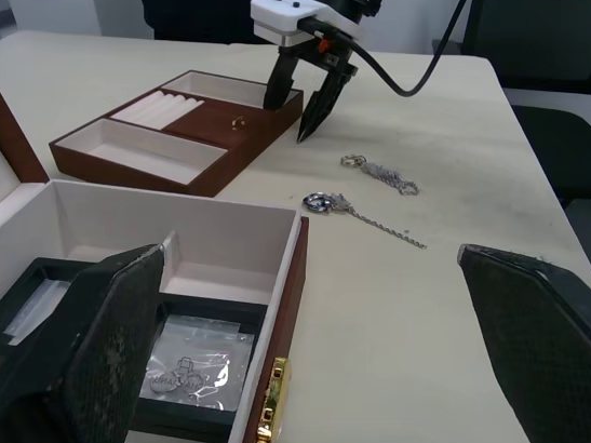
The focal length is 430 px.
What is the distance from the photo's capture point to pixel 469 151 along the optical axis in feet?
1.377

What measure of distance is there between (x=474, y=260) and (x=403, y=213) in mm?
249

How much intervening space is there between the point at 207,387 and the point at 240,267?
0.276 feet

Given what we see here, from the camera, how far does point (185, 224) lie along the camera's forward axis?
0.261 m

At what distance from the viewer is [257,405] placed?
16.1 cm

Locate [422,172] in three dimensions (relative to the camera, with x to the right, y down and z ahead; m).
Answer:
(0.115, -0.044, 0.388)

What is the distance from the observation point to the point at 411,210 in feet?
1.126

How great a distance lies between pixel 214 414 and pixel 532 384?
144 millimetres

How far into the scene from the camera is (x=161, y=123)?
1.315 feet

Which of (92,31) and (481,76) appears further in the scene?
(92,31)

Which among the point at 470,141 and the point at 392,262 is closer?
the point at 392,262

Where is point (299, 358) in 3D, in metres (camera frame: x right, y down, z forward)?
(0.002, 0.075, 0.234)

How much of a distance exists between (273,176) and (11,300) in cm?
22.2

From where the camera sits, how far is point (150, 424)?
0.187 m

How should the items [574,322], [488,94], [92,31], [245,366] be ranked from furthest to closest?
[92,31] → [488,94] → [245,366] → [574,322]

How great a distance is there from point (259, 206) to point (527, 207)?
0.759ft

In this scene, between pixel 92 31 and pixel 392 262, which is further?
pixel 92 31

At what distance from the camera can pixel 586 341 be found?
0.063 metres

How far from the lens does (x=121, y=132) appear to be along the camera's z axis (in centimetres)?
40.1

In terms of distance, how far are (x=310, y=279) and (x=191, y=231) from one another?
8.3 cm

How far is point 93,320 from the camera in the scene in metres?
0.062

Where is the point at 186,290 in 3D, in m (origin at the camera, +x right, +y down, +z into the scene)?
(-0.067, 0.042, 0.259)

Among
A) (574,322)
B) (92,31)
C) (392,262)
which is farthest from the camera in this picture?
(92,31)
